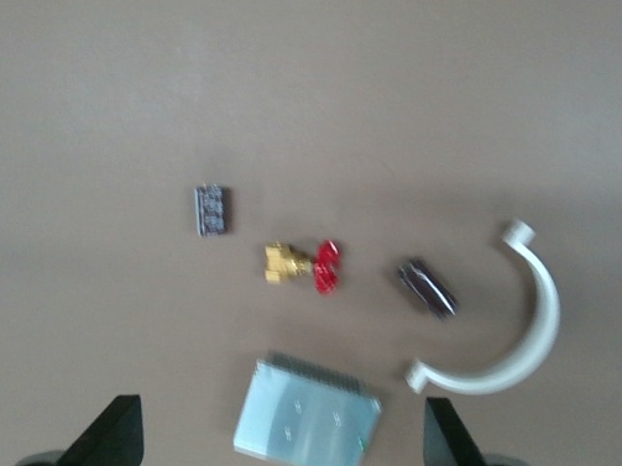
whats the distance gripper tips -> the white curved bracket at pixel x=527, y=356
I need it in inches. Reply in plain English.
Distance from the claw tips to the white curved bracket at pixel x=527, y=356 is estimated at 15in.
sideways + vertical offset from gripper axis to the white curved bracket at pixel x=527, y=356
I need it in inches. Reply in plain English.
To line the gripper up with the white curved bracket at pixel x=527, y=356 in its own frame, it should move 9in to the right and 3in down.
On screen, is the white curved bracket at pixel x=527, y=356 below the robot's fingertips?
No.
